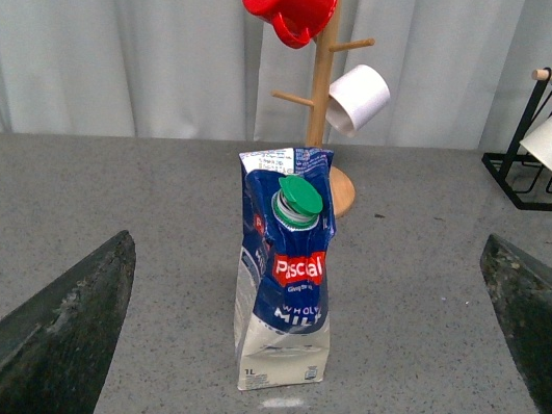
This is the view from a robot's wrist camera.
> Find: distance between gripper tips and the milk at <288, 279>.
Approx. 6.3 in.
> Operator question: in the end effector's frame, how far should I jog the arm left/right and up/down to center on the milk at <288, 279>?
Right 0.1 in and down 4.6 in.
